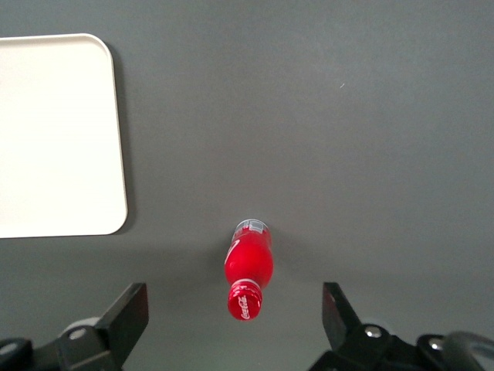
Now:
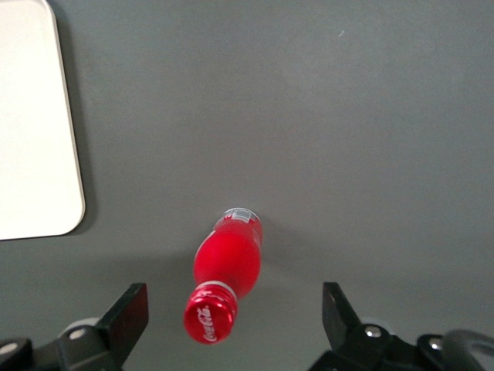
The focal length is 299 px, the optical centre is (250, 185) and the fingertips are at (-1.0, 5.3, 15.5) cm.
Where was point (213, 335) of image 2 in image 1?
[247, 315]
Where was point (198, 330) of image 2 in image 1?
[238, 311]
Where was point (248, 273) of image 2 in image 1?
[266, 274]
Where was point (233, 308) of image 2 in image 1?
[260, 298]
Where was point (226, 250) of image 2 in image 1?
[251, 257]
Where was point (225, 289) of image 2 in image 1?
[254, 285]
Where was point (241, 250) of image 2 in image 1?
[261, 256]
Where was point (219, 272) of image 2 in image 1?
[248, 272]
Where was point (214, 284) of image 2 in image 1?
[247, 281]
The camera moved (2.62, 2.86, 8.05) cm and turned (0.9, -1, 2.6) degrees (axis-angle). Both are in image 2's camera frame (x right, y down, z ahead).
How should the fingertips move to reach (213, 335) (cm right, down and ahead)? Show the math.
Match in image 1: (247, 315)
Lens distortion: small
With the camera's turn undone = (247, 315) rotated by (-0.9, 1, -2.6) degrees = (258, 321)
Shift in x = 258 - 213 = 45 px
Pixels from centre = 258 - 250 = 8 px
Depth = (focal length · move right - pixels from centre · move ahead) / shift = (299 · 2.62 - 8 · 8.05) / 45 = (783.38 - 64.4) / 45 = 718.98 / 45 = 16.0 cm
Right of the camera = (x - centre x) · depth / focal length = (213 - 250) · 16.0 / 299 = -2.0 cm
Down from the camera = (y - centre y) · depth / focal length = (335 - 185) · 16.0 / 299 = 8.0 cm
From the fingertips = (right, down, depth) - fingertips = (-2.0, 8.0, 16.0) - (-1.0, 5.3, 15.5) = (-1.0, 2.7, 0.5) cm
Would the fingertips close on that exact spot? no
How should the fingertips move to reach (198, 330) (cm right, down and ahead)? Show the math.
Match in image 1: (238, 311)
Lens distortion: small
With the camera's turn undone = (238, 311) rotated by (-0.9, 1, -2.6) degrees = (249, 317)
Shift in x = 249 - 198 = 51 px
Pixels from centre = 249 - 250 = -1 px
Depth = (focal length · move right - pixels from centre · move ahead) / shift = (299 · 2.62 - (-1) · 8.05) / 51 = (783.38 - (-8.05)) / 51 = 791.43 / 51 = 15.5 cm
Right of the camera = (x - centre x) · depth / focal length = (198 - 250) · 15.5 / 299 = -2.7 cm
Down from the camera = (y - centre y) · depth / focal length = (330 - 185) · 15.5 / 299 = 7.5 cm
From the fingertips = (right, down, depth) - fingertips = (-2.7, 7.5, 15.5) - (-1.0, 5.3, 15.5) = (-1.7, 2.2, 0.0) cm
Would the fingertips close on that exact spot? no
